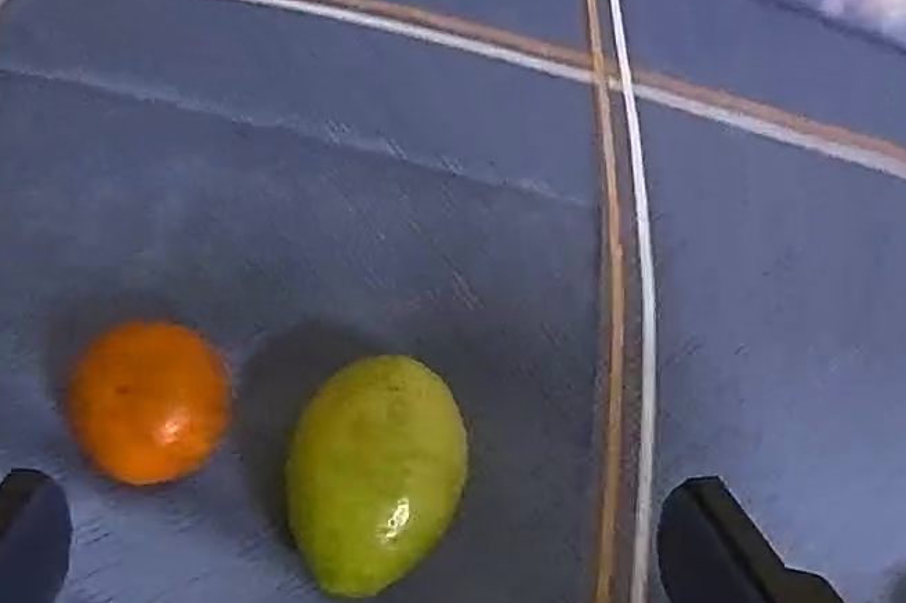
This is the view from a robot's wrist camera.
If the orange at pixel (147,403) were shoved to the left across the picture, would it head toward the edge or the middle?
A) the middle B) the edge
B

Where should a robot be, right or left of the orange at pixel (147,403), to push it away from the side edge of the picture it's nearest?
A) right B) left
B

